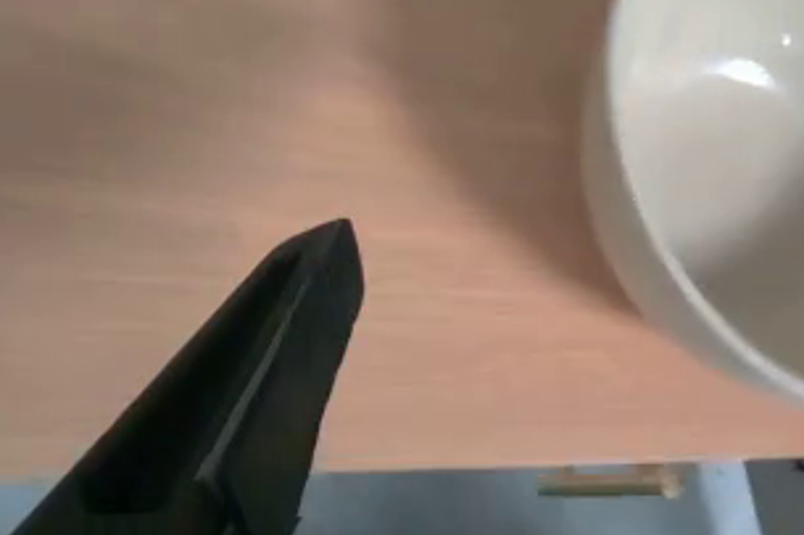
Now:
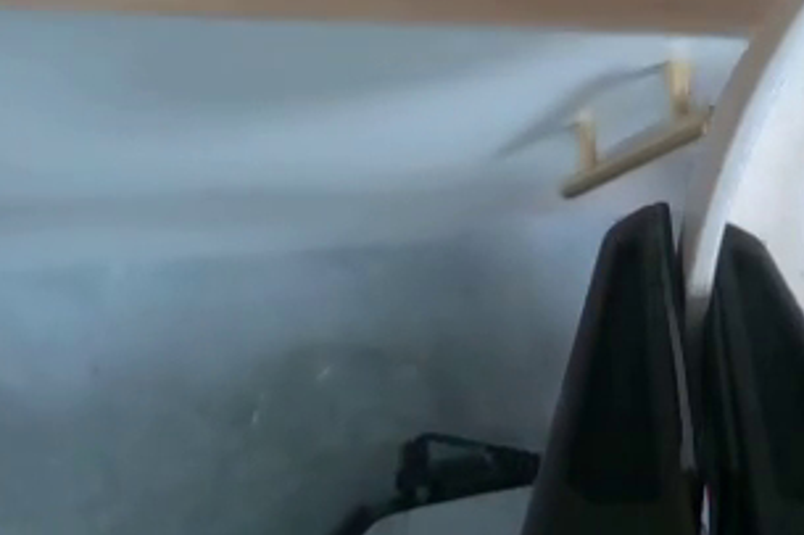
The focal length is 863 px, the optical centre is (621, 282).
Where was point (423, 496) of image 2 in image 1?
out of view
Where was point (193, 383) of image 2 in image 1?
out of view
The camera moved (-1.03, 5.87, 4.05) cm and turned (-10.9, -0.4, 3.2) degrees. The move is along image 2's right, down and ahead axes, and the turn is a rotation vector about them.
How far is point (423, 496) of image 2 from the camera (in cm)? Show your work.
Same point in image 1: out of view, so can't triangulate
Estimated depth ≈ 76.9 cm
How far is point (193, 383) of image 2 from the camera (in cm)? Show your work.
Same point in image 1: out of view, so can't triangulate
Estimated depth ≈ 84.6 cm
